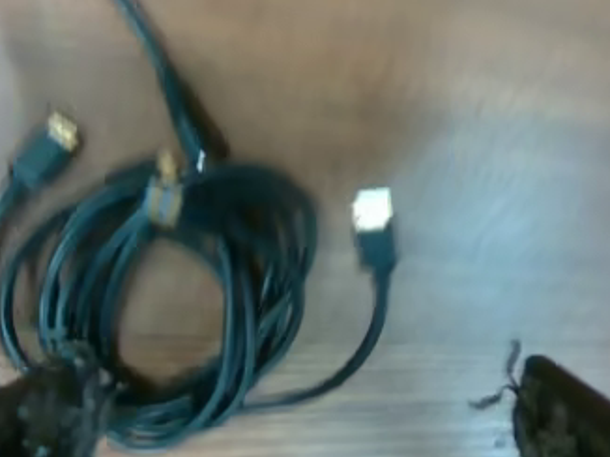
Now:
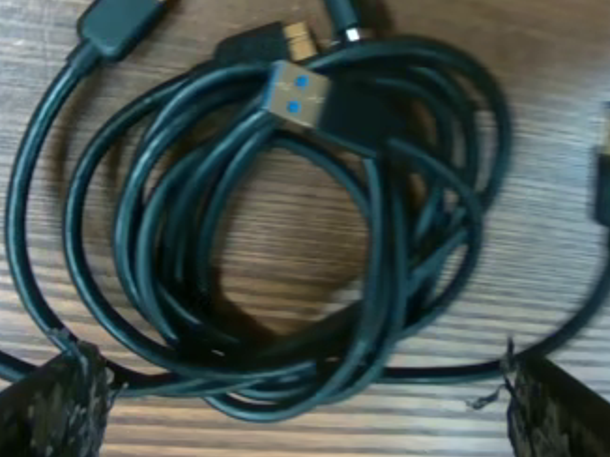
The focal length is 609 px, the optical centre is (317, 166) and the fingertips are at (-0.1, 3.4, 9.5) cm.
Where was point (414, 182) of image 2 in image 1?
[256, 260]
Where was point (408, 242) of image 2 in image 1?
[255, 304]
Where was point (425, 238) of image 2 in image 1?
[266, 300]
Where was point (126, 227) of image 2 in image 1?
[47, 305]
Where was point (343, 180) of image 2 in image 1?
[203, 263]
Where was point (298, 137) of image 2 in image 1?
[168, 234]
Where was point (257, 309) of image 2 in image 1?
[143, 365]
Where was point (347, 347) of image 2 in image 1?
[213, 386]
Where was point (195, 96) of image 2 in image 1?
[93, 208]
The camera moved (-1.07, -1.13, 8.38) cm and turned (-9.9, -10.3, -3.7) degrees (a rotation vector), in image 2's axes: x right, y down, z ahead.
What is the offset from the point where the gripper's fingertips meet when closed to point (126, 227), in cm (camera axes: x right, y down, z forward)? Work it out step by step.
Same point in image 1: (47, 305)
Lens distortion: small
Corrected for the turn = (47, 305) rotated by (9.9, 10.3, 3.7) degrees = (169, 180)
Shift in y = 180 - 227 = -47 px
Pixels from centre = 180 - 166 = 14 px
Depth = (focal length * move down - pixels from centre * move ahead) / shift = (609 * (-1.13) - 14 * 8.38) / (-47) = (-688.17 - 117.32) / (-47) = -805.49 / (-47) = 17.1 cm
Right of the camera = (x - centre x) * depth / focal length = (126 - 317) * 17.1 / 609 = -5.4 cm
Down from the camera = (y - centre y) * depth / focal length = (227 - 166) * 17.1 / 609 = 1.7 cm
From the fingertips = (right, down, depth) - fingertips = (-5.4, 1.7, 17.1) - (-0.1, 3.4, 9.5) = (-5.3, -1.7, 7.6) cm
If I closed now, would that point be between the fingertips? no
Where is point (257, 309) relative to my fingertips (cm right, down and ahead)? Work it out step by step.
Same point in image 1: (143, 365)
Lens distortion: small
Corrected for the turn = (143, 365) rotated by (9.9, 10.3, 3.7) degrees = (253, 242)
Shift in y = 242 - 309 = -67 px
Pixels from centre = 242 - 166 = 76 px
Depth = (focal length * move down - pixels from centre * move ahead) / shift = (609 * (-1.13) - 76 * 8.38) / (-67) = (-688.17 - 636.88) / (-67) = -1325.05 / (-67) = 19.8 cm
Right of the camera = (x - centre x) * depth / focal length = (257 - 317) * 19.8 / 609 = -2.0 cm
Down from the camera = (y - centre y) * depth / focal length = (309 - 166) * 19.8 / 609 = 4.6 cm
From the fingertips = (right, down, depth) - fingertips = (-2.0, 4.6, 19.8) - (-0.1, 3.4, 9.5) = (-1.9, 1.2, 10.3) cm
If I closed now, would that point be between the fingertips? no
